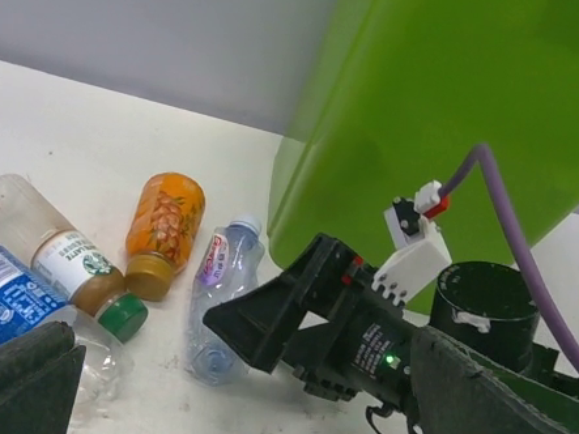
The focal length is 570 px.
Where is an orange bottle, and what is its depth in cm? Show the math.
Location: (173, 201)
Edges: (131, 226), (191, 246)
Apparent size = √((191 - 131)² + (246 - 226)²) = 63 px
True size ≈ 5.5 cm
Depth = focal length · true size / apparent size = 570 · 5.5 / 63 = 49.8 cm
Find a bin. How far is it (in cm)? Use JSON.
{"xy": [539, 51], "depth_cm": 38.7}
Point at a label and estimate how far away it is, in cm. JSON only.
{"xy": [4, 302], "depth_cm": 39.5}
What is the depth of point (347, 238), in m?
0.55
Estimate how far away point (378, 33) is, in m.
0.41
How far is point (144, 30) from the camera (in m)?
0.65
